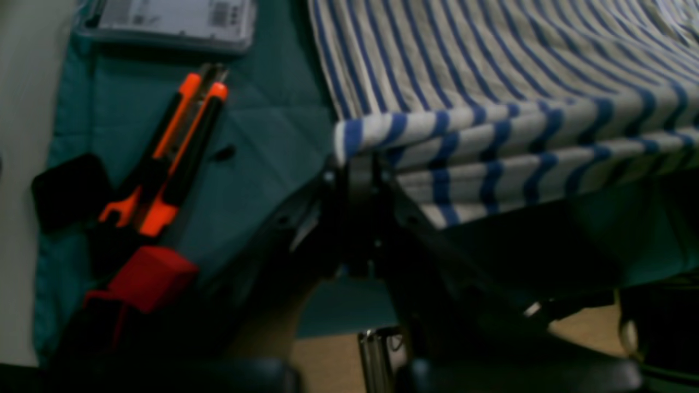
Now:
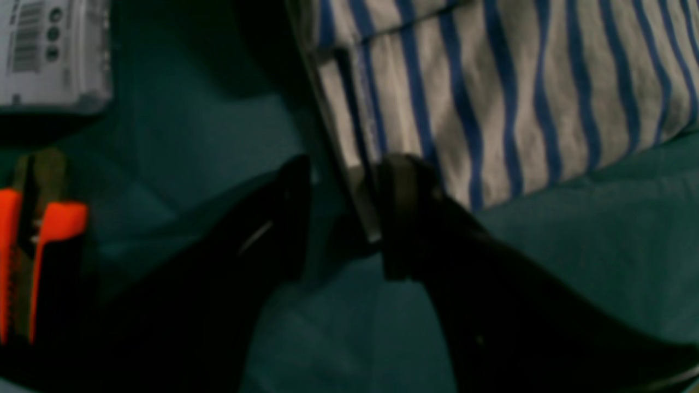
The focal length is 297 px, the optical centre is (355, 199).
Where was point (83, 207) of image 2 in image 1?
[225, 90]
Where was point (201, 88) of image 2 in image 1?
[285, 48]
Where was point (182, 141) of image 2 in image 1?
[273, 68]
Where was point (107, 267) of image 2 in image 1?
[227, 122]
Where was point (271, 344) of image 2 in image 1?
[304, 171]
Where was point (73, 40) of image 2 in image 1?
[243, 19]
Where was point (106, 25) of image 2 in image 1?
[254, 18]
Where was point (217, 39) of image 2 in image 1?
[294, 30]
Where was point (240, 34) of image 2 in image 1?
[304, 28]
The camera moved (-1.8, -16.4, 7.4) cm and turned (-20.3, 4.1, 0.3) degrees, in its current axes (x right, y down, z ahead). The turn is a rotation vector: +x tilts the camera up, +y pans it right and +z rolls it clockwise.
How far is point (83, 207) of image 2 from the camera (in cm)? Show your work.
Same point in image 1: (225, 90)
Lens distortion: small
With the camera's turn undone = (225, 90) rotated by (20.3, -4.1, -0.3) degrees = (162, -62)
Disparity in y = -62 − 207 = -269 px
Pixels from centre = -62 − 199 = -261 px
Depth = (focal length × move down − pixels from centre × move ahead) ÷ disparity = (297 × (-16.4) − (-261) × 7.4) ÷ (-269) = (-4870.8 − (-1931.4)) ÷ (-269) = -2939.4 ÷ (-269) = 10.9 cm
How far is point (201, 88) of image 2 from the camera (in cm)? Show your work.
Same point in image 1: (285, 48)
Lens distortion: small
With the camera's turn undone = (285, 48) rotated by (20.3, -4.1, -0.3) degrees = (234, -129)
Disparity in y = -129 − 88 = -217 px
Pixels from centre = -129 − 199 = -328 px
Depth = (focal length × move down − pixels from centre × move ahead) ÷ disparity = (297 × (-16.4) − (-328) × 7.4) ÷ (-217) = (-4870.8 − (-2427.2)) ÷ (-217) = -2443.6 ÷ (-217) = 11.3 cm
